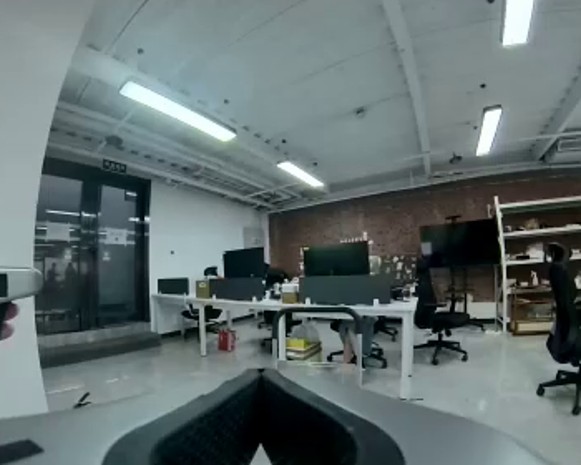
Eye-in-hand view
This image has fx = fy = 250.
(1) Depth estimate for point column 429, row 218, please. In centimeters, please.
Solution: 416.6
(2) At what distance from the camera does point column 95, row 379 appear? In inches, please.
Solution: 70.0
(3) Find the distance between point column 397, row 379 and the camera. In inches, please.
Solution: 80.2
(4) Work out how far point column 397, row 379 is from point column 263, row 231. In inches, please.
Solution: 169.0
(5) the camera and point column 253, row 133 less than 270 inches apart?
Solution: yes
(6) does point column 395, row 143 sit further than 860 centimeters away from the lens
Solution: no
